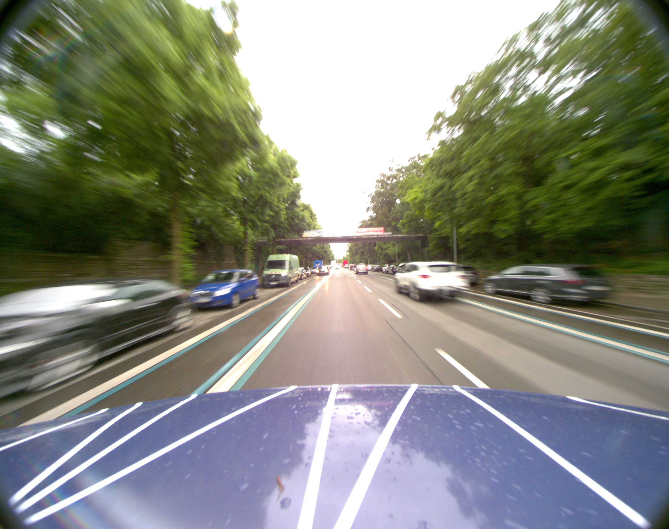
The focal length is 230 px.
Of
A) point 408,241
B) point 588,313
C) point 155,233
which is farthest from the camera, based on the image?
point 408,241

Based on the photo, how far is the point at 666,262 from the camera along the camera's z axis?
10.3m

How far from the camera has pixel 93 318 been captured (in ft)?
12.1

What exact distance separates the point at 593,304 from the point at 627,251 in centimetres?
848

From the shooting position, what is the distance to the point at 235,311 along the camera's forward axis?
29.4 feet

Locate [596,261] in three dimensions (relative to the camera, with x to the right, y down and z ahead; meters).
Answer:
(14.50, -0.34, 13.05)

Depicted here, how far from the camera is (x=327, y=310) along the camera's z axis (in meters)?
8.75

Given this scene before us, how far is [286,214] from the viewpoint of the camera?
24.8 m

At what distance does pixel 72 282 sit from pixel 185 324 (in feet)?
32.6

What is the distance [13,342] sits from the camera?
290 centimetres

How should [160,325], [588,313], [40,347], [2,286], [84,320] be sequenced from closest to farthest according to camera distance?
[40,347] < [84,320] < [160,325] < [588,313] < [2,286]

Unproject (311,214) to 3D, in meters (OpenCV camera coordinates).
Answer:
(-2.88, -6.17, 27.80)

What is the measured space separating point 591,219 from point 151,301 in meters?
16.5

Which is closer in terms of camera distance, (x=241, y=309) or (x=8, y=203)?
(x=241, y=309)

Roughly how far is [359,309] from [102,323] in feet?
22.9

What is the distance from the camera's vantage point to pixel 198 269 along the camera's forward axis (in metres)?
21.0

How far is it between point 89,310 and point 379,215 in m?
38.3

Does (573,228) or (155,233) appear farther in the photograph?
(155,233)

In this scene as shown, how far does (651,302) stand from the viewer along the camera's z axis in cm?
898

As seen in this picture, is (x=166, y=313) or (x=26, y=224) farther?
(x=26, y=224)

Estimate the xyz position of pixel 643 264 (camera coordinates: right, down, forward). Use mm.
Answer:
(14188, -98, 10847)

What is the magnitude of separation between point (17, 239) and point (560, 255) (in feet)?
91.5

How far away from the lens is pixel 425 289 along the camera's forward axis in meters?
8.22
